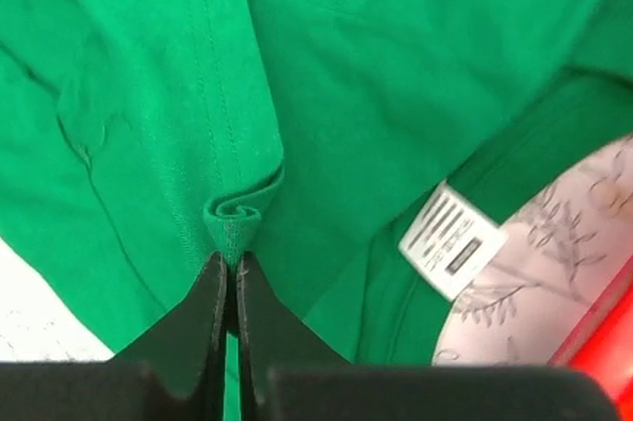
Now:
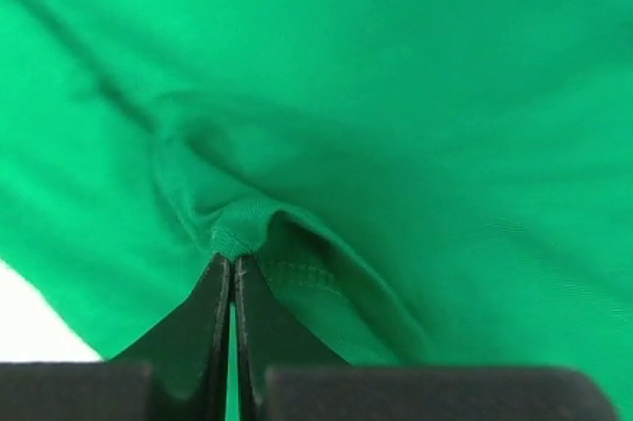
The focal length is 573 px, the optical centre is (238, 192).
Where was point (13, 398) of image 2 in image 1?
on the gripper
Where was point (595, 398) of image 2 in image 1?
on the gripper
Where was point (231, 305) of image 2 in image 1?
on the gripper
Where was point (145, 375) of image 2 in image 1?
on the gripper
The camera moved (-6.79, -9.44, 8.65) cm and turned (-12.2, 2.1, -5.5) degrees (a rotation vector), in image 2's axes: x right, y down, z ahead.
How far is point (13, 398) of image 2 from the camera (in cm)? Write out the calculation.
Same point in image 1: it moves with the camera, so can't triangulate
Depth ≈ 3.3 cm
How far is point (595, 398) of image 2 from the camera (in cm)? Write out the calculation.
Same point in image 1: it moves with the camera, so can't triangulate
Depth ≈ 3.3 cm
